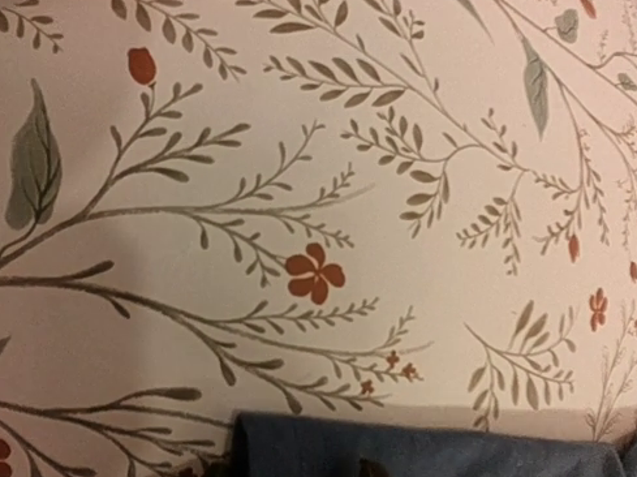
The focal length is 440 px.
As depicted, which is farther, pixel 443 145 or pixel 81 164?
pixel 443 145

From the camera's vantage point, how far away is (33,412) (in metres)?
0.076

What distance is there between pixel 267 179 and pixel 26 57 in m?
0.065

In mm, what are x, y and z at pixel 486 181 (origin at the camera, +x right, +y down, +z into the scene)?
(52, -18, 132)

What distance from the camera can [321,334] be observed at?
10.5 cm

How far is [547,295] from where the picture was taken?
141 mm

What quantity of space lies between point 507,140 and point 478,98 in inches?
0.67

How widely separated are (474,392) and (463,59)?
10.5cm

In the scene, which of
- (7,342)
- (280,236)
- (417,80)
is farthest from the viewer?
(417,80)

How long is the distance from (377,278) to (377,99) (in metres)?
0.048

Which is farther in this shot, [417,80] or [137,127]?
[417,80]

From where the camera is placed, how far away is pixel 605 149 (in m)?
0.167

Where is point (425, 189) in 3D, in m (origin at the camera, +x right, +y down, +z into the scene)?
(0.030, -0.014, 0.121)

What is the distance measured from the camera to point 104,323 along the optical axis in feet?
0.279

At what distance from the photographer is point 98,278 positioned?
85 mm

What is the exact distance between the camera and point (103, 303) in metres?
0.085

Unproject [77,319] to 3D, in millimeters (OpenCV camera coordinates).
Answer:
(-50, 17, 83)

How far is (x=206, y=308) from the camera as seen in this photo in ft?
0.310

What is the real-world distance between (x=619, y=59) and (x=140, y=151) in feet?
0.763

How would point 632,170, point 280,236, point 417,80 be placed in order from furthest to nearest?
point 632,170, point 417,80, point 280,236

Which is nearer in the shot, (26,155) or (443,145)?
(26,155)

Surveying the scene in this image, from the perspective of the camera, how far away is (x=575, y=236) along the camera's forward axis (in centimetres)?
15.1

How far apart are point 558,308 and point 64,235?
6.11 inches
